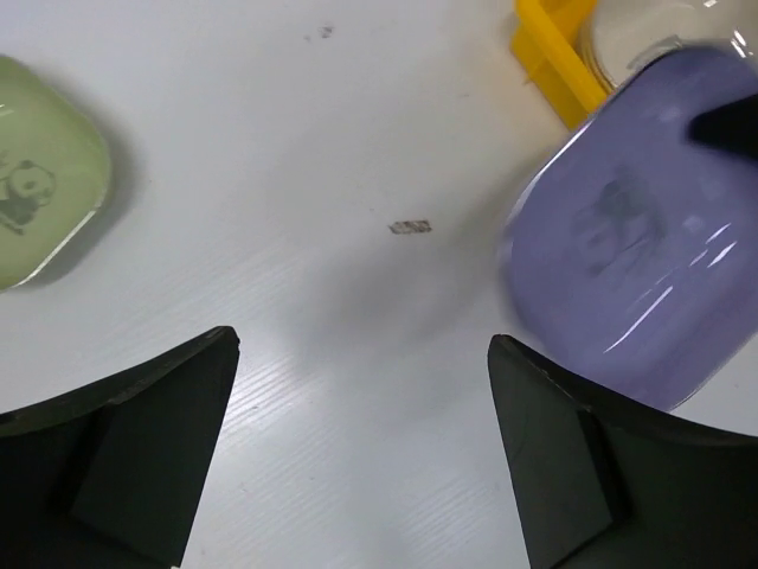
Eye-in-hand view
Say whether the purple plate at column 630, row 269 is less than 6.7 cm from the pincer tips. Return JSON.
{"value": false}
Tell me how much farther the gripper must advance to line up with the green plate at column 53, row 153. Report lengths in centimetres. Return JSON.
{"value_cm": 20.3}
how far left-right is the green plate at column 53, row 153 relative to the hand
Report lengths in centimetres. Return JSON. Count right as positive.
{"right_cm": -23.1}
